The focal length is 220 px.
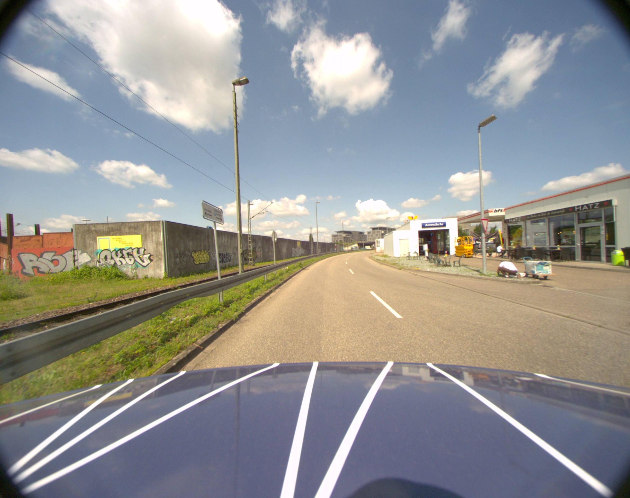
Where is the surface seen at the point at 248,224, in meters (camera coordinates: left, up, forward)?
(7.92, 3.21, 25.92)

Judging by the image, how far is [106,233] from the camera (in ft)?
49.2

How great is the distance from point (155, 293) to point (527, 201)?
83.0ft

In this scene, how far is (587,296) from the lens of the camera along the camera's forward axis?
22.3 ft

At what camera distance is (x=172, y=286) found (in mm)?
12533

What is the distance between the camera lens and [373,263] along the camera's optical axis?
22.3m

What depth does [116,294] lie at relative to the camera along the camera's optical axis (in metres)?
10.4

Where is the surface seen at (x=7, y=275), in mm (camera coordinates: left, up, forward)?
(21568, -1679, 15444)

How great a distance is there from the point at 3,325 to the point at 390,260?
24.0 meters

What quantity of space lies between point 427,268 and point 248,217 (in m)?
19.6

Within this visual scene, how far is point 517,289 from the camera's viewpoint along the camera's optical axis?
8021 mm

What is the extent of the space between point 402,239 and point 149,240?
25.6 m

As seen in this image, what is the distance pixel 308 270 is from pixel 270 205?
1165cm

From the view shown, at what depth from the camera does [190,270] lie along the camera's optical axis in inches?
697

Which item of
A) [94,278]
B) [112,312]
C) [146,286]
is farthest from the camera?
[94,278]

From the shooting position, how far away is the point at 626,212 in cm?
1072

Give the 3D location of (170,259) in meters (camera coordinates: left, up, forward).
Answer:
(10.18, -0.56, 15.50)

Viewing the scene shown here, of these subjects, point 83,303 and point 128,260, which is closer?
point 83,303

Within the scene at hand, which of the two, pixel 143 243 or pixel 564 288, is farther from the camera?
pixel 143 243

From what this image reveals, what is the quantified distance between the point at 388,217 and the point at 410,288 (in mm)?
39284

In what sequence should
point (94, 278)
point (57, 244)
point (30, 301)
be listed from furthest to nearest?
point (57, 244)
point (94, 278)
point (30, 301)

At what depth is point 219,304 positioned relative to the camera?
5.54 m

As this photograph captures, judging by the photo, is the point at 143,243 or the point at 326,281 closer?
the point at 326,281
